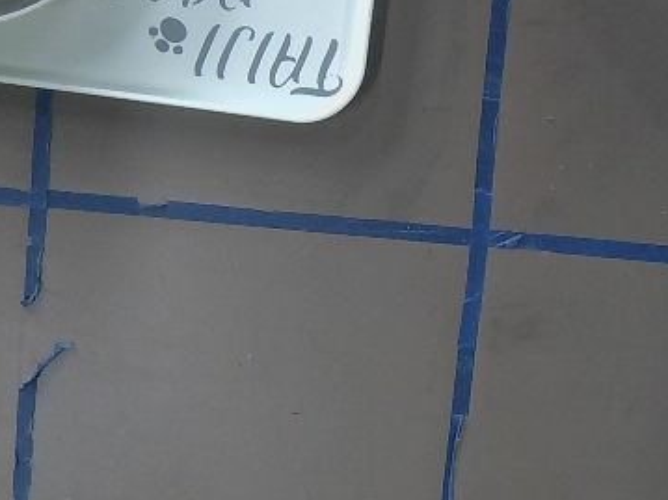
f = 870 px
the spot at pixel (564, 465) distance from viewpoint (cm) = 48.2
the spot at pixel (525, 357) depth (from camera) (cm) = 47.9
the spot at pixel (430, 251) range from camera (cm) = 47.9
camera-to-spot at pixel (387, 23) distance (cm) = 47.0
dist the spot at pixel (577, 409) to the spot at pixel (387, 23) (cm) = 24.0
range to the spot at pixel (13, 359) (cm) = 50.0
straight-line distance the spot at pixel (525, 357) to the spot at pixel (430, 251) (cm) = 8.0
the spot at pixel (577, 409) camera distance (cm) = 47.9
